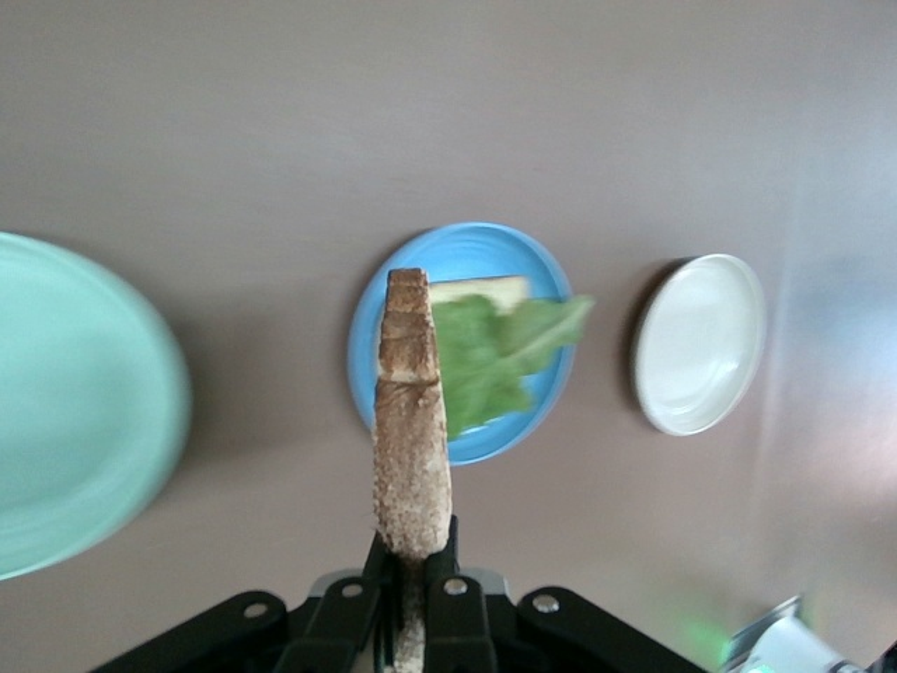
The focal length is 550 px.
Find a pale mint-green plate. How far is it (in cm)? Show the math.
Location: (94, 389)
Endpoints: (94, 264), (94, 543)
Apparent size = 543 - 264 = 279 px
Actual size ≈ 17.5 cm
Distance from the camera = focal length * actual size / apparent size = 550 * 17.5 / 279 = 34.5 cm
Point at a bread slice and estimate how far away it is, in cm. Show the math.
Location: (412, 477)
Endpoints: (374, 415), (444, 414)
Apparent size = sqrt((444 - 374)^2 + (415 - 414)^2) = 70 px
Actual size ≈ 1.7 cm
Distance from the camera = focal length * actual size / apparent size = 550 * 1.7 / 70 = 13.4 cm
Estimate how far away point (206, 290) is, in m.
0.359
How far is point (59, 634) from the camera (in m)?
0.358
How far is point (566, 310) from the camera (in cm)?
46.9
